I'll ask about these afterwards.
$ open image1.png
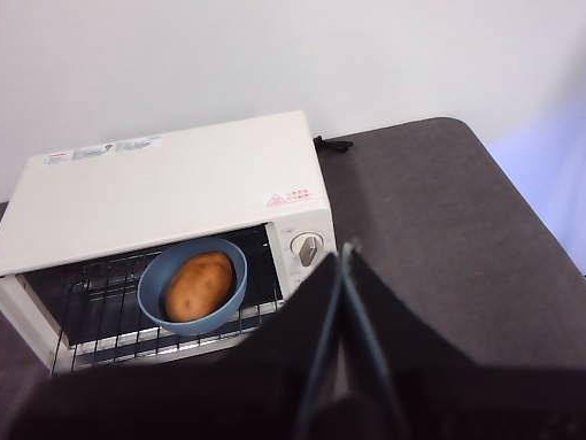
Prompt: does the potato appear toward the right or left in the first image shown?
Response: Left.

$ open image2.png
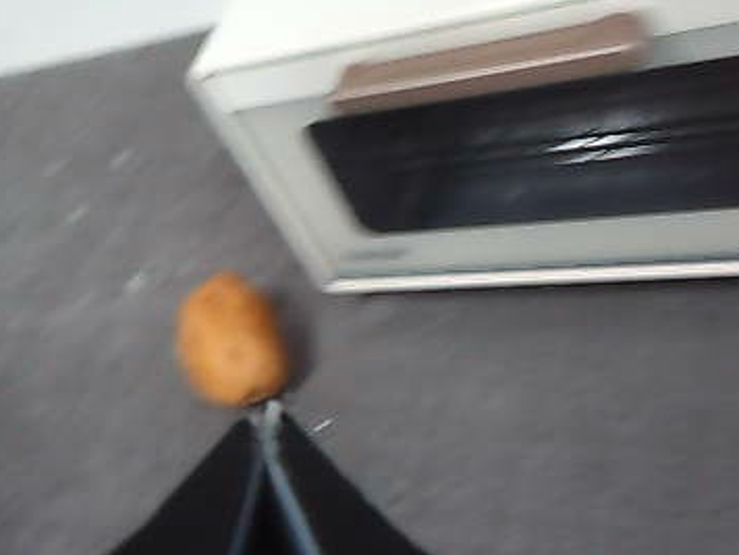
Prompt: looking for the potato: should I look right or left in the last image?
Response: Left.

